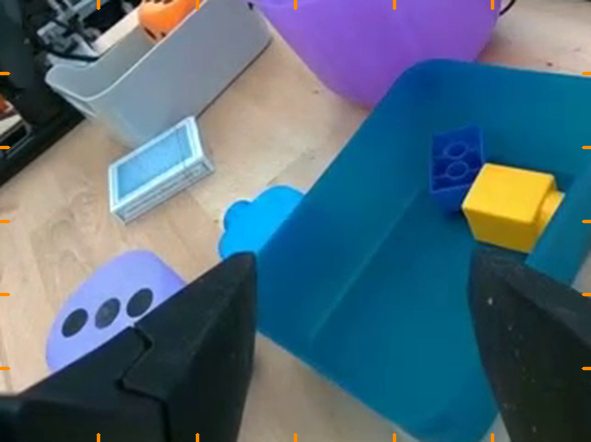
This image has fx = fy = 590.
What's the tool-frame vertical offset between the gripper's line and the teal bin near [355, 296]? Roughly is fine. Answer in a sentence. The tool-frame vertical offset from the gripper line to the teal bin near [355, 296] comes out to 131 millimeters down.
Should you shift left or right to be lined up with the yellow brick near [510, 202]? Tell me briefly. The yellow brick near [510, 202] lies to the gripper's right.
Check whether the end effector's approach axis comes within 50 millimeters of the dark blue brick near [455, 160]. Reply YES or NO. NO
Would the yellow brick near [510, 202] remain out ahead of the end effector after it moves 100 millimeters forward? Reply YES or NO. YES
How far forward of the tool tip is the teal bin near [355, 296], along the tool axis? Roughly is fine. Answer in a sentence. Projected onto the approach axis, the distance from the fingertips to the teal bin near [355, 296] comes to 198 millimeters.
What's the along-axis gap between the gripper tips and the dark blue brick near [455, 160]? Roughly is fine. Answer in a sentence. Looking down the gripper's axis, the fingertips are behind the dark blue brick near [455, 160] by 232 millimeters.
